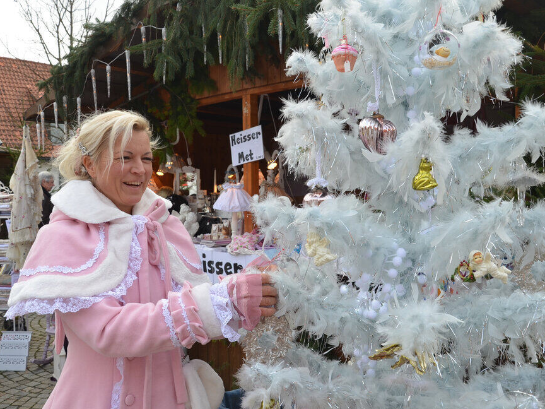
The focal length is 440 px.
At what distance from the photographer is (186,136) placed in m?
6.35

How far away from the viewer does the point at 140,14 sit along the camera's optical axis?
5.19 m

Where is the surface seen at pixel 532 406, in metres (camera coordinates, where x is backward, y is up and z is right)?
(-1.10, -0.50, 0.64)

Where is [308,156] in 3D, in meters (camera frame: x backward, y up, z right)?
(-1.46, 0.16, 0.12)

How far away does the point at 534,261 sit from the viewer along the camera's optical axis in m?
1.65

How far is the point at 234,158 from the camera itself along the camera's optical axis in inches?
204

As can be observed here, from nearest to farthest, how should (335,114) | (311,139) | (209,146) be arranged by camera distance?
(311,139) < (335,114) < (209,146)

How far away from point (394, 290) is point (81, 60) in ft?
18.7

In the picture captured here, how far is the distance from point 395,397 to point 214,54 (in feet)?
15.4

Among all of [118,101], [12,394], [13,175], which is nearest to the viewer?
[12,394]

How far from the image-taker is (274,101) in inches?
301

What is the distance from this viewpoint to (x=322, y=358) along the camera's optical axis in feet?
5.22

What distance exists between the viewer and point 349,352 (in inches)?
64.1

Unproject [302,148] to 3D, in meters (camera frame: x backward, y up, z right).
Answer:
(-1.45, 0.18, 0.10)

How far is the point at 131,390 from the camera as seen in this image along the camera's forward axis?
1383 mm

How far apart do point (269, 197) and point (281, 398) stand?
1.88 ft

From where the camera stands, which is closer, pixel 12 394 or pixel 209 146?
pixel 12 394

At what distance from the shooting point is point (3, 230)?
11.4 metres

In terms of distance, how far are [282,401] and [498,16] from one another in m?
3.72

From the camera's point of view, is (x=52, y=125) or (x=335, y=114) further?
(x=52, y=125)

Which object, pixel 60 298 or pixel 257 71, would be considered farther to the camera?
pixel 257 71

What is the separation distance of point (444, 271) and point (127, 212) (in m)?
1.07

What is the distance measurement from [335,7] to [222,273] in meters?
3.78
